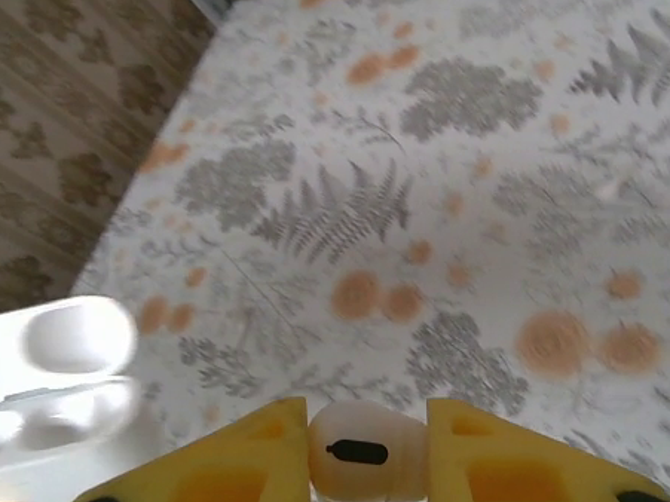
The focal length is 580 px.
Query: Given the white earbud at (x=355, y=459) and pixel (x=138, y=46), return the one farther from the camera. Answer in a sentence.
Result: Of the white earbud at (x=355, y=459) and pixel (x=138, y=46), the more remote from the camera is pixel (x=138, y=46).
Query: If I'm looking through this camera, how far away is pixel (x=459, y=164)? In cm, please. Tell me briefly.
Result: The distance between the lens and pixel (x=459, y=164) is 43.6cm.
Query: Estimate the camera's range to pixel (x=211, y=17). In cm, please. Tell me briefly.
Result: Pixel (x=211, y=17) is at a depth of 82.3cm.
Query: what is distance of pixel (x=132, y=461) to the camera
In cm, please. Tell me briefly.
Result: In camera coordinates, pixel (x=132, y=461) has a depth of 14.8cm.
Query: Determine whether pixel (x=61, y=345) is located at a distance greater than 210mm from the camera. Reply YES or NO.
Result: NO
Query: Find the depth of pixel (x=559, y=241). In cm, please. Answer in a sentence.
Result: Seen from the camera, pixel (x=559, y=241) lies at a depth of 36.4cm.
